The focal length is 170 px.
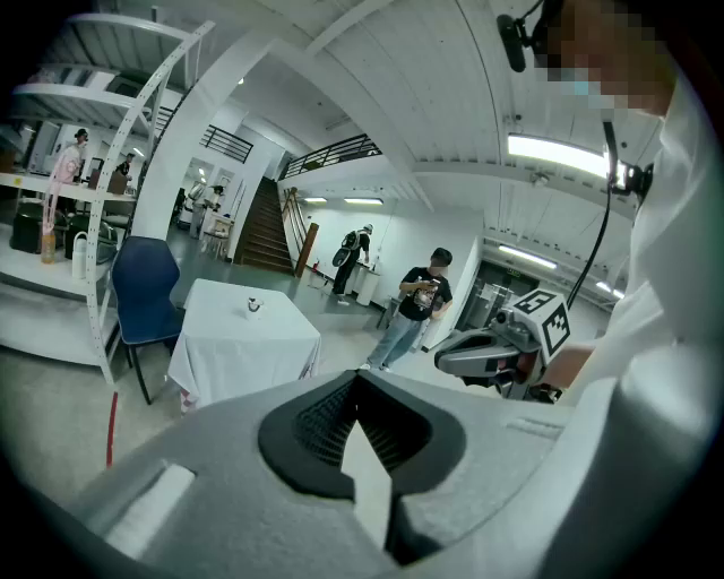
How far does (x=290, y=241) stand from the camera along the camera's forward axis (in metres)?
4.565

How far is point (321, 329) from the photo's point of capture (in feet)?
8.044

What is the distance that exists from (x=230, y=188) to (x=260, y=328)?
5.164 meters

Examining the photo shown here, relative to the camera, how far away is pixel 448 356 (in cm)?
19.5

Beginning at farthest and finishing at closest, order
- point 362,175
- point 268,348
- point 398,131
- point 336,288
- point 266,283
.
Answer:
point 336,288 > point 362,175 > point 266,283 > point 398,131 > point 268,348

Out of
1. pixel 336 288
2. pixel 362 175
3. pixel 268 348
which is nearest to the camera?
pixel 268 348

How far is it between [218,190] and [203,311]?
15.894ft

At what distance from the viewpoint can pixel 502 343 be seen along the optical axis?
0.186 m

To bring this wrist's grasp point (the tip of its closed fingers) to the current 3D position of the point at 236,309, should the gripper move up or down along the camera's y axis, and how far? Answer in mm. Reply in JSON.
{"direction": "down", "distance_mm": 61}

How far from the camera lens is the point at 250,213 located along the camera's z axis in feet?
8.756

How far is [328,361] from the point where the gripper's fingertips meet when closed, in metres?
2.013

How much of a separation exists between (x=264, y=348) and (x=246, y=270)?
282.3 centimetres

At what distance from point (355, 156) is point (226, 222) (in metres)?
3.311

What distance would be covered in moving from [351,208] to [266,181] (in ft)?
11.220

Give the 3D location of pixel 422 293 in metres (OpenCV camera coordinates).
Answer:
(0.632, 0.061, 1.700)

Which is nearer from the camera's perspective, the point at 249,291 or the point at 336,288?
the point at 249,291

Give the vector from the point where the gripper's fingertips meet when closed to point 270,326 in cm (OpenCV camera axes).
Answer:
(-46.4, 14.3, 68.4)

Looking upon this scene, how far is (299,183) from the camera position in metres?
4.624

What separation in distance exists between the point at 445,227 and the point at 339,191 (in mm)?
3201

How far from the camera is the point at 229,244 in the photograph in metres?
2.743

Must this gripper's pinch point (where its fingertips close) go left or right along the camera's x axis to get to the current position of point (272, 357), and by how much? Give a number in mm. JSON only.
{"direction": "left", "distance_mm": 435}

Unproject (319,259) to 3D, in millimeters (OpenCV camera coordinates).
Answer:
(-1335, -903, 5346)

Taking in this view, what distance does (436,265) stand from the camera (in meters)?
1.686

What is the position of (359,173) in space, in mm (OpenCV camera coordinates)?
(-42, -2373, 3159)

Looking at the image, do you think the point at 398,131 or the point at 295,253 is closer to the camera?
the point at 398,131

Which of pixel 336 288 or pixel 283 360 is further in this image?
pixel 336 288

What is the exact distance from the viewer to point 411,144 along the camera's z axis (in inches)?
77.11
